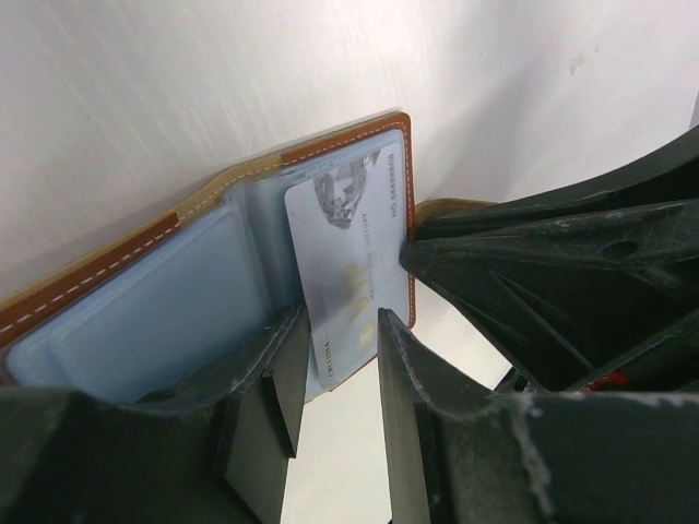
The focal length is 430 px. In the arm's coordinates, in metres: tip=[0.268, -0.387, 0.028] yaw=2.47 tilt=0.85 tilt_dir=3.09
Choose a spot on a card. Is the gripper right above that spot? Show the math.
Card: at (345, 213)
Spot straight below the gripper: (324, 302)
Offset right in the picture ≈ 0.009 m
Offset up in the picture ≈ 0.032 m
Picture right, in the arm's axes = (cos(yaw), sin(yaw)) = (cos(2.47), sin(2.47)) = (-0.783, 0.622)
Picture up, in the arm's axes = (-sin(yaw), cos(yaw)) = (-0.622, -0.783)
Move = offset right · picture right + offset up · picture up = 0.009 · (-0.783, 0.622) + 0.032 · (-0.622, -0.783) = (-0.027, -0.019) m
New position = tip + move = (0.268, -0.387) + (-0.027, -0.019) = (0.241, -0.406) m
Distance to move = √((-0.027)² + (-0.019)²) = 0.033 m
Lined up (within 0.02 m)? 0.033 ≥ 0.02, so no
